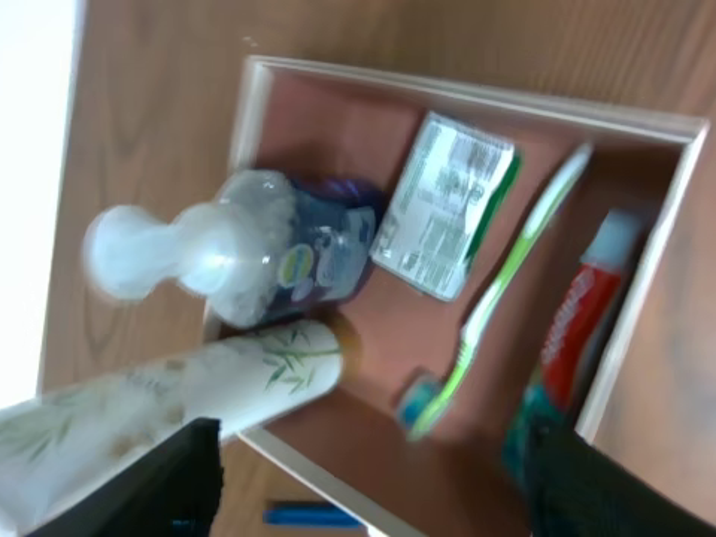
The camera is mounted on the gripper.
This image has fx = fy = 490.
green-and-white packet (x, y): 445,205
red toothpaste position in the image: 583,321
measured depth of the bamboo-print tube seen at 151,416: 19 cm
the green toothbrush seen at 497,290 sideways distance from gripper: 7 cm right
